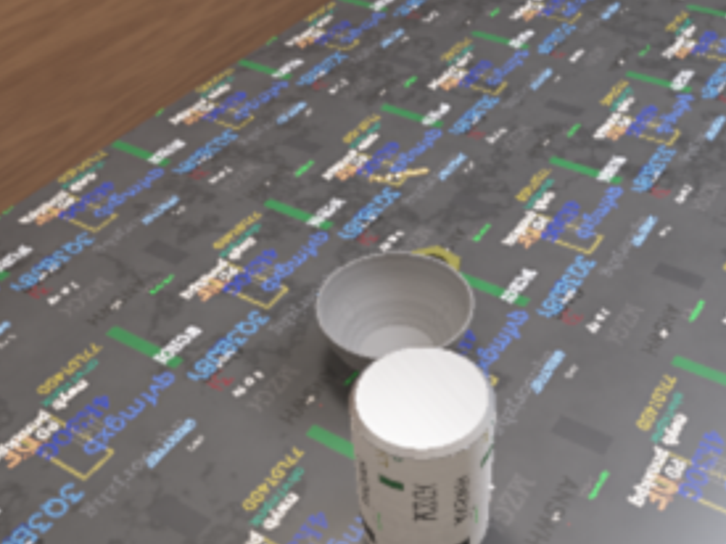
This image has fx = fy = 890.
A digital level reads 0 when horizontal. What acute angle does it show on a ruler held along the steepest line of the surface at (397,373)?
1°
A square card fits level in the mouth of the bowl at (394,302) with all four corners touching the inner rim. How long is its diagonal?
4 inches
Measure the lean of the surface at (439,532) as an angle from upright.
0°
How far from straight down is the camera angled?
49°
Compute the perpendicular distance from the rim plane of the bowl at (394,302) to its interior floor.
2 inches
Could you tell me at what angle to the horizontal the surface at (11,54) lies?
90°
